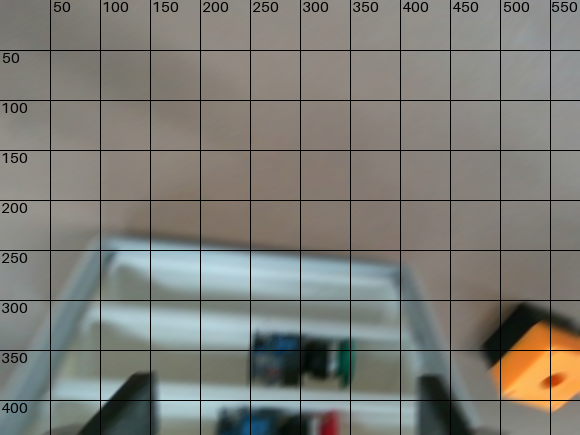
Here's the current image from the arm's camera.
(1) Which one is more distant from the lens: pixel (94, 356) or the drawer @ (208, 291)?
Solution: the drawer @ (208, 291)
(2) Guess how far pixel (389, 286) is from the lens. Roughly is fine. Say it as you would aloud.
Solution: forty-one centimetres
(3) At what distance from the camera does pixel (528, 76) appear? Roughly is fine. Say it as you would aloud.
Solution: thirty-three centimetres
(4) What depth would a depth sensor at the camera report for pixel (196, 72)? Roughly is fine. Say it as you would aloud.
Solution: thirty-three centimetres
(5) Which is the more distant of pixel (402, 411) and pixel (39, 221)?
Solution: pixel (39, 221)
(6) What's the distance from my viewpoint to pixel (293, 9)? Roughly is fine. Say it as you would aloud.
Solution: thirty-one centimetres
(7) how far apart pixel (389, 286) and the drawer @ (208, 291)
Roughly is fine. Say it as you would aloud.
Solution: sixteen centimetres
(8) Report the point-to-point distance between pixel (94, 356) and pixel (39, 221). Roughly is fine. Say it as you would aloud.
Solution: fourteen centimetres
